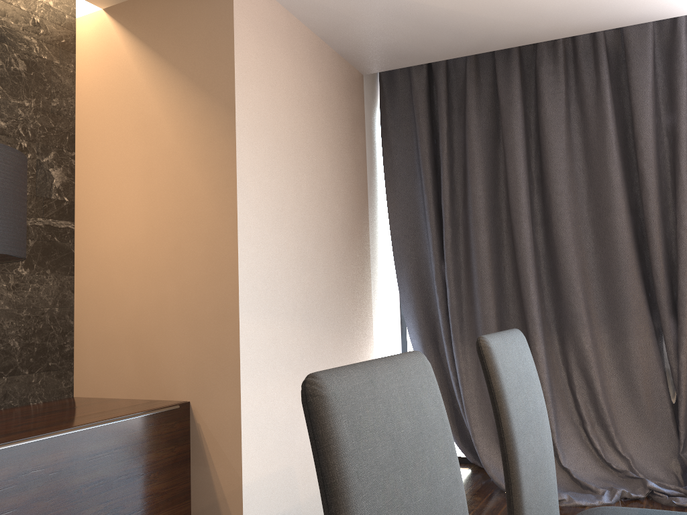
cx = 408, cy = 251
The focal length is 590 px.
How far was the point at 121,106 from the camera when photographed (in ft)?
8.86

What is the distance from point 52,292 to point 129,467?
3.24 ft

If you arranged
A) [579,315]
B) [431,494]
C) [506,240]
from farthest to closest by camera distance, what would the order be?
[506,240] → [579,315] → [431,494]

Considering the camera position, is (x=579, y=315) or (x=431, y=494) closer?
(x=431, y=494)

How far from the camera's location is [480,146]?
366 centimetres

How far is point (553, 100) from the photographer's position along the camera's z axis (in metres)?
3.54

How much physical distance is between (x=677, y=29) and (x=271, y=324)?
2.75 meters

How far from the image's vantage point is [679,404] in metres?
3.24

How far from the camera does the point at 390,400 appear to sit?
84 cm

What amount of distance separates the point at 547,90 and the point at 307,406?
321cm

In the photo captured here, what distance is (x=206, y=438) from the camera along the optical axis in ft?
7.79

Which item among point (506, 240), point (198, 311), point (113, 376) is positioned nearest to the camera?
point (198, 311)

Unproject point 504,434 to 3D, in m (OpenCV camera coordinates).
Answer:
(0.21, 0.40, 1.30)

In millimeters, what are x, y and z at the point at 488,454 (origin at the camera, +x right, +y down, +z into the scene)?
(452, 1149, 3334)

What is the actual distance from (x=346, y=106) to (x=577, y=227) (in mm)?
1535

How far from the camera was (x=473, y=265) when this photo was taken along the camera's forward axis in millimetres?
3584

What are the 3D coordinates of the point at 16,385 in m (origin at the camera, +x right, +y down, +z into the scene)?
(-1.65, 0.56, 2.48)

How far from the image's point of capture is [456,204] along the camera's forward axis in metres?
3.75

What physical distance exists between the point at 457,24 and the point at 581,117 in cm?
98

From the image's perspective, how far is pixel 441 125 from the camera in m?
3.75

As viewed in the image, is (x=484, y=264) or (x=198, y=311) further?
(x=484, y=264)

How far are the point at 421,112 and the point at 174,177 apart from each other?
1.78 meters

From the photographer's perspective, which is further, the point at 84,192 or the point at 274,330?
the point at 84,192
